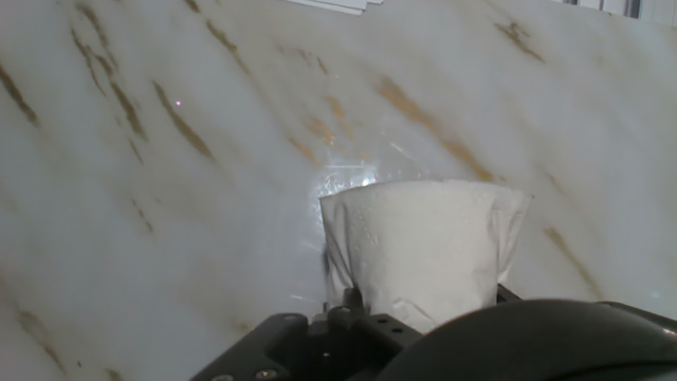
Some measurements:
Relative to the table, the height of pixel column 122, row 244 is 0.000 metres.
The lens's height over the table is 0.318 metres.
